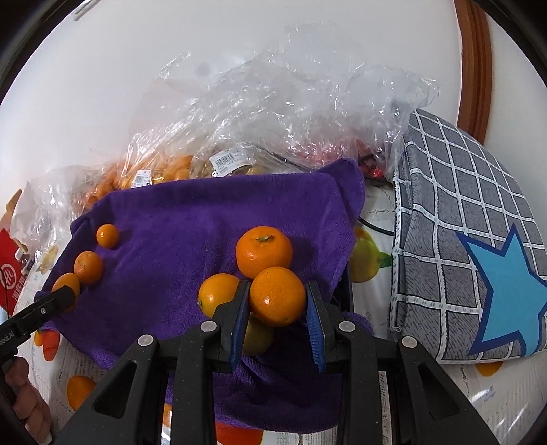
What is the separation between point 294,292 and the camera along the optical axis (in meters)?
0.102

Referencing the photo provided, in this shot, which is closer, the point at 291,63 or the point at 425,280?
the point at 425,280

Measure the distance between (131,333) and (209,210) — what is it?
0.155m

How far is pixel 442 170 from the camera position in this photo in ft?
0.573

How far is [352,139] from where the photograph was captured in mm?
210

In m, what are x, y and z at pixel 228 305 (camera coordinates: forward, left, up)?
(0.094, 0.023, -0.035)

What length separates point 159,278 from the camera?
171 millimetres

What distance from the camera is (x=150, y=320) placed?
142mm

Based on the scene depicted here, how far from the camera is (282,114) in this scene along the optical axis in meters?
0.252

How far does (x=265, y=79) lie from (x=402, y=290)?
0.943 ft

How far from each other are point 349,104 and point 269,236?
0.164 meters

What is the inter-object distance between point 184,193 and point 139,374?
0.724ft

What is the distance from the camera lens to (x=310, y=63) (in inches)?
5.98

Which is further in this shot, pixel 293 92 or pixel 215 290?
pixel 293 92

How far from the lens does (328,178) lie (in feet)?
0.654

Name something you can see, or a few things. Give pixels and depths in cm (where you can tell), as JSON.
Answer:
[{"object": "checked cushion", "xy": [462, 205]}, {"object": "stemmed orange", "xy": [264, 252], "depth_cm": 14.4}, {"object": "round orange", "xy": [277, 296], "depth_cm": 9.9}]

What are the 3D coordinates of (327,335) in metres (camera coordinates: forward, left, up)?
(0.073, -0.019, -0.039)

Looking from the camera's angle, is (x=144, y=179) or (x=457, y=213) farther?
(x=144, y=179)
